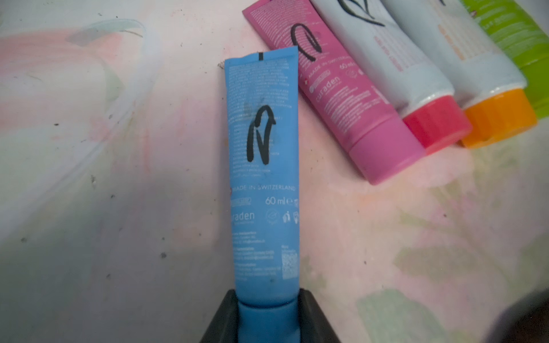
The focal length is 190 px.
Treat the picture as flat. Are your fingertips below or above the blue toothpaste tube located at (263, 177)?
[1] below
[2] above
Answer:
1
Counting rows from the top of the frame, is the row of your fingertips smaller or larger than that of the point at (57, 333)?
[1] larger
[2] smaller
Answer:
2
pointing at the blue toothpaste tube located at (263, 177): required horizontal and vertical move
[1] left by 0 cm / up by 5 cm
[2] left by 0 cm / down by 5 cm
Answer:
1
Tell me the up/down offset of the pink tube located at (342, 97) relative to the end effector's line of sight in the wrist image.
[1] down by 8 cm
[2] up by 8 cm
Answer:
2
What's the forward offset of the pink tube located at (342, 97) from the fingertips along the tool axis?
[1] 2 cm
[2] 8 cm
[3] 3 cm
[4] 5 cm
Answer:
4
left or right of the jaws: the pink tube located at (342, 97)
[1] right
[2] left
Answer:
1
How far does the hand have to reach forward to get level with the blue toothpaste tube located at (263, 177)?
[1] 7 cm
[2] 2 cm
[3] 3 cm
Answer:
2
